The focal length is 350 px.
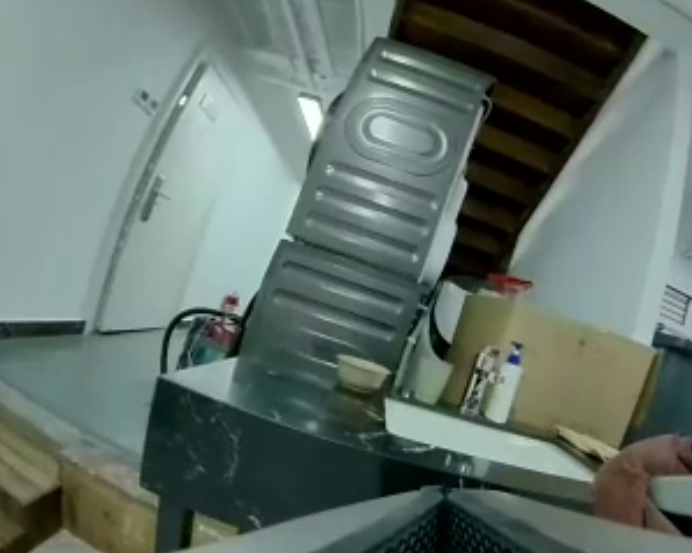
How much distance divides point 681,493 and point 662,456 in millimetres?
41

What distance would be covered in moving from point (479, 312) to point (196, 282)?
295.9 centimetres

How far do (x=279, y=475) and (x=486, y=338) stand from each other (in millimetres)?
757

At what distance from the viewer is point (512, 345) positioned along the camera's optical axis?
79.1cm

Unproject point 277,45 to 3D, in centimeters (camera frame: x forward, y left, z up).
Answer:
(257.4, 59.0, 177.1)

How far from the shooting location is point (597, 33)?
1.360 metres

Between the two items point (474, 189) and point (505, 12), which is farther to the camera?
point (474, 189)

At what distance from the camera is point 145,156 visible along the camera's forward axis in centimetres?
230.0

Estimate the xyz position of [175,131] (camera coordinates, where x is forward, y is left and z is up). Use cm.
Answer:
(244.3, 122.7, 102.7)

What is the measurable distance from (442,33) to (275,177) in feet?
9.311

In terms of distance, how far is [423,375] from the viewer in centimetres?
77.6

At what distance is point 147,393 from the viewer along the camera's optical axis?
1.714m

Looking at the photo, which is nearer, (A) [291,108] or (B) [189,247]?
(B) [189,247]

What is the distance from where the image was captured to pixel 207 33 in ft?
7.606

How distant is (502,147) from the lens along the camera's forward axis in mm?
2031

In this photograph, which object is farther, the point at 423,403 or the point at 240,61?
the point at 240,61

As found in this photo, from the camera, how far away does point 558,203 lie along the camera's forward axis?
217.4 centimetres

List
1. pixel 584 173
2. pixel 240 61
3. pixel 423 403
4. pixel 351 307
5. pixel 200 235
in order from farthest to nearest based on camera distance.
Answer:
1. pixel 200 235
2. pixel 240 61
3. pixel 584 173
4. pixel 351 307
5. pixel 423 403

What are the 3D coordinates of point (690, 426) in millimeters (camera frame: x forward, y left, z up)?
(992, -1520, -652)

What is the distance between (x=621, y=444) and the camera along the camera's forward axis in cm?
78.7

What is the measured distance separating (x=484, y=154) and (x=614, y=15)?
1136mm

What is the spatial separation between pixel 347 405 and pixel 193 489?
0.850 ft

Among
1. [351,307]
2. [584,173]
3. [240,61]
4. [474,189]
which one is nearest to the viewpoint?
[351,307]
